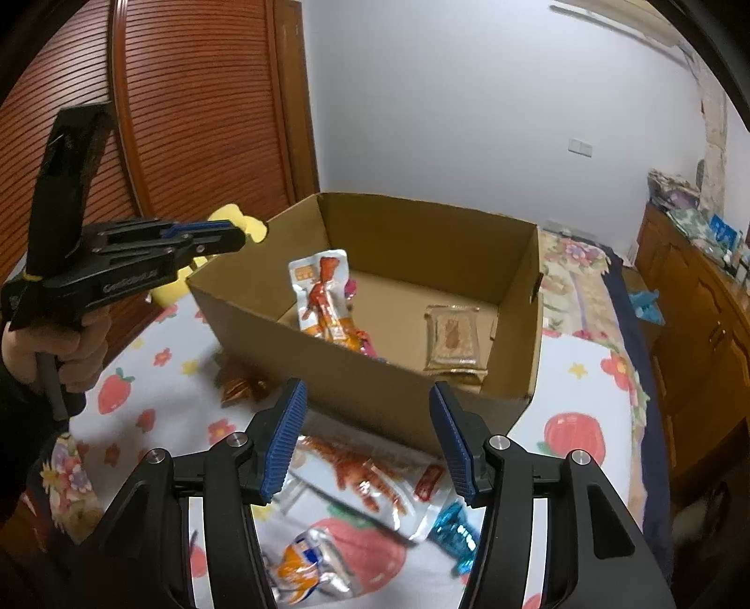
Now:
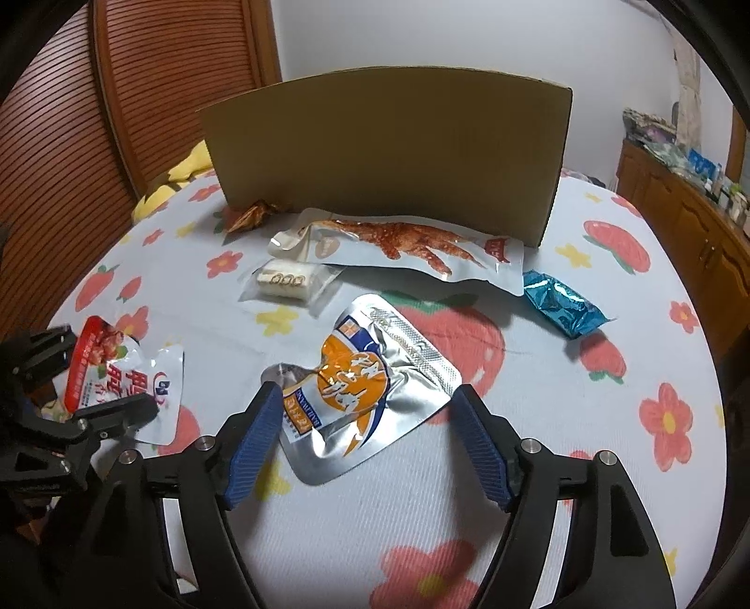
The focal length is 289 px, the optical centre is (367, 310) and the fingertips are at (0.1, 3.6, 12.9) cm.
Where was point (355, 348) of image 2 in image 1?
[303, 558]
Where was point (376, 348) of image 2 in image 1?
[316, 561]
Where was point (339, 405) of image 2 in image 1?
[288, 585]
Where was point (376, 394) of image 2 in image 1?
[309, 585]
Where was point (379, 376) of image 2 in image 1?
[313, 578]
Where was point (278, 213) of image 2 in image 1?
[265, 389]
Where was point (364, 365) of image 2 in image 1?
[305, 572]
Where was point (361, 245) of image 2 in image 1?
[321, 464]
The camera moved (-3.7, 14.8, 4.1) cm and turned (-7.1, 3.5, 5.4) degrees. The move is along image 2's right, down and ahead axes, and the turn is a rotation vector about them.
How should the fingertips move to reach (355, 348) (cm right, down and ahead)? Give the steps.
Same point in image 1: (303, 558)
Lens distortion: too large to triangulate
Depth by eye ≈ 13.2 cm
Right of the camera = (x − centre x) × depth ÷ focal length = (355 − 367) × 13.2 ÷ 289 = -0.5 cm
Down from the camera = (y − centre y) × depth ÷ focal length = (348 − 310) × 13.2 ÷ 289 = 1.7 cm
From the fingertips = (right, down, depth) − fingertips = (-0.5, 1.7, 13.2) − (0.1, 3.6, 12.9) = (-0.6, -1.9, 0.3) cm
Between the fingers? maybe
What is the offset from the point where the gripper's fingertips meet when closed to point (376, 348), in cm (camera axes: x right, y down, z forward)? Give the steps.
Same point in image 1: (316, 561)
Lens distortion: too large to triangulate
Depth by eye ≈ 13.1 cm
Right of the camera = (x − centre x) × depth ÷ focal length = (376 − 367) × 13.1 ÷ 289 = 0.4 cm
Down from the camera = (y − centre y) × depth ÷ focal length = (348 − 310) × 13.1 ÷ 289 = 1.7 cm
From the fingertips = (right, down, depth) − fingertips = (0.4, 1.7, 13.1) − (0.1, 3.6, 12.9) = (0.3, -1.9, 0.2) cm
Between the fingers? maybe
